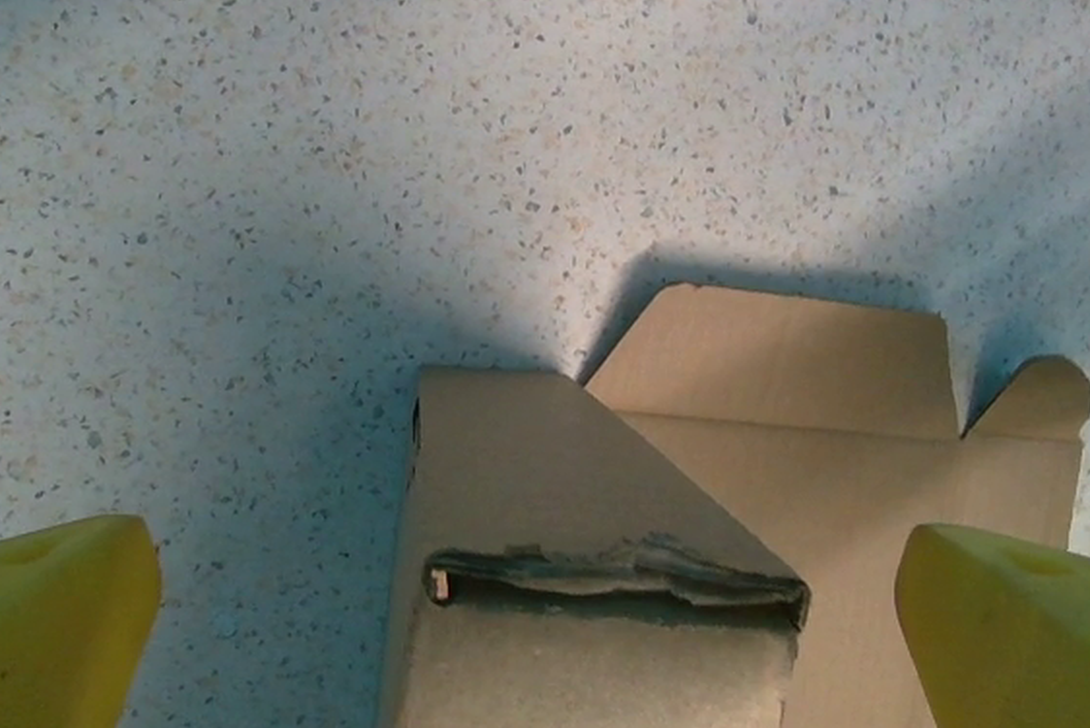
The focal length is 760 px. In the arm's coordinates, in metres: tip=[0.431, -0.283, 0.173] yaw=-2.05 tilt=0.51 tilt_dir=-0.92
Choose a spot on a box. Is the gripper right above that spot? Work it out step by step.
Box: pixel (598, 591)
Spot straight below the gripper: (522, 558)
Gap right in the image ≈ 0.009 m
Gap up in the image ≈ -0.005 m
Image right, in the arm's axes = (cos(yaw), sin(yaw)) = (cos(-2.05), sin(-2.05)) = (-0.461, -0.887)
Image up, in the arm's axes = (-sin(yaw), cos(yaw)) = (0.887, -0.461)
Move = gap right * image right + gap up * image up = 0.009 * (-0.461, -0.887) + (-0.005) * (0.887, -0.461) = (-0.009, -0.006) m
New position = tip + move = (0.431, -0.283) + (-0.009, -0.006) = (0.422, -0.289) m
Distance to move = sqrt((-0.009)^2 + (-0.006)^2) = 0.011 m
Lined up (within 0.02 m)? 0.011 < 0.02, so yes
